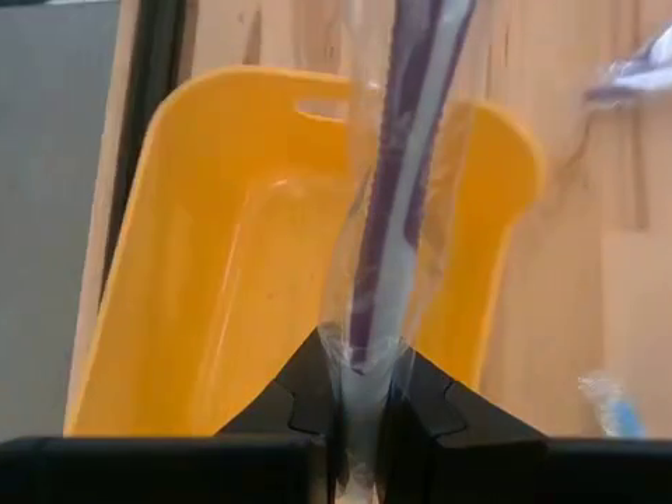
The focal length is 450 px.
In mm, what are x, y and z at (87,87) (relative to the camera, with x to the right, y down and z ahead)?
(-723, -479, 1275)

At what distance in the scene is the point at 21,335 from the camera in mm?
1170

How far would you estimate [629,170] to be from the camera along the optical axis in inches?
8.87

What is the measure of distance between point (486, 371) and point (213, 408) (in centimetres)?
13.7

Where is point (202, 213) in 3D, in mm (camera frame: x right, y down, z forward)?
(-64, -18, 213)

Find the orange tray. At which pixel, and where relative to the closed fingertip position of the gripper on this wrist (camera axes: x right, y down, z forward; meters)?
(226, 266), offset (-0.063, -0.012, 0.128)

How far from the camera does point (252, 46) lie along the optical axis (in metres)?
0.262

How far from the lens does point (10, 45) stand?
1.337 metres

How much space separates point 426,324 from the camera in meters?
0.225

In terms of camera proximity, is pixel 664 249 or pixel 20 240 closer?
pixel 664 249

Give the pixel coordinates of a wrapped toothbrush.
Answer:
(401, 168)

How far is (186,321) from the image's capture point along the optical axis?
21.5 centimetres

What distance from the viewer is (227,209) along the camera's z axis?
231mm

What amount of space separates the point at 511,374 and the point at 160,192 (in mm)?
179

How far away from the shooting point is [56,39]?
131.7cm

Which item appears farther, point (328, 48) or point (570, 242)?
point (328, 48)

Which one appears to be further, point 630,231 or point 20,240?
point 20,240

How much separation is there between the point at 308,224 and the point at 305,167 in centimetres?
3.0

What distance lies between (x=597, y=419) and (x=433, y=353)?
0.256 ft
